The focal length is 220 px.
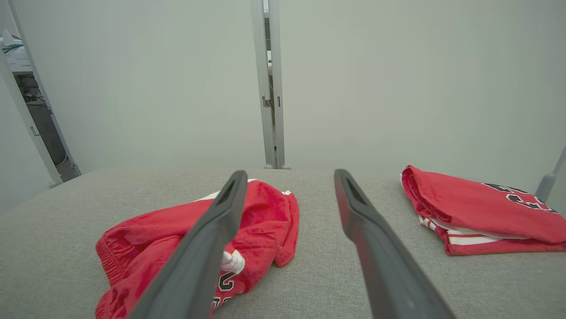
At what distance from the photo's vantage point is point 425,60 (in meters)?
0.65

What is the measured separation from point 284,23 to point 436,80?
0.51m

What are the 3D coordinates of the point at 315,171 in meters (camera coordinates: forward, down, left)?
(0.515, 0.031, -0.079)

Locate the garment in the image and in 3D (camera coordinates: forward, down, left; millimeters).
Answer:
(159, 231), at (264, 90, 150)

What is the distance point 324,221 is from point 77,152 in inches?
50.74

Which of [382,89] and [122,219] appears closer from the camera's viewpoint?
[122,219]

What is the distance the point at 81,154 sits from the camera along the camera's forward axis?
1.04 meters

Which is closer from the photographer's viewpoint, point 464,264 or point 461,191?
point 464,264

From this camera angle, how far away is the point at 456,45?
620mm

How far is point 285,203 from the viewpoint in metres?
0.33

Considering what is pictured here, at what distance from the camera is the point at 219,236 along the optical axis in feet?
0.25

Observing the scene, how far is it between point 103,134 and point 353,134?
3.556ft

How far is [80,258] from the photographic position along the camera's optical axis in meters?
0.30

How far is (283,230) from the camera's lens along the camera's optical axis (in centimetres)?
29.2

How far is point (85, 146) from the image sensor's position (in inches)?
40.05

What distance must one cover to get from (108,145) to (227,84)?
67.2cm

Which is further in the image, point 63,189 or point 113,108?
point 113,108

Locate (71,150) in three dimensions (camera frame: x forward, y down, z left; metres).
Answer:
(1.044, -0.039, 1.044)
